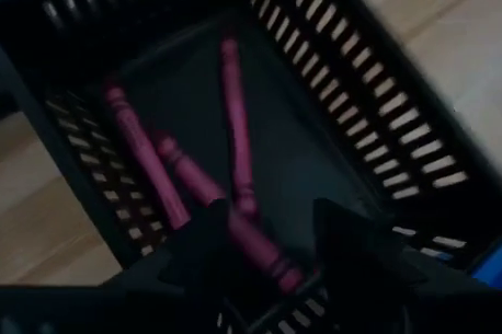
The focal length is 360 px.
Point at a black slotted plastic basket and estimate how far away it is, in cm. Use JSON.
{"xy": [358, 138], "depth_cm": 15.4}
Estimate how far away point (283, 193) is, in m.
0.158
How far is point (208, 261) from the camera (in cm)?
6.9
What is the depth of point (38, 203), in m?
0.146
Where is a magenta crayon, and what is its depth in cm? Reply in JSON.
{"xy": [247, 205], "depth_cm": 15.2}
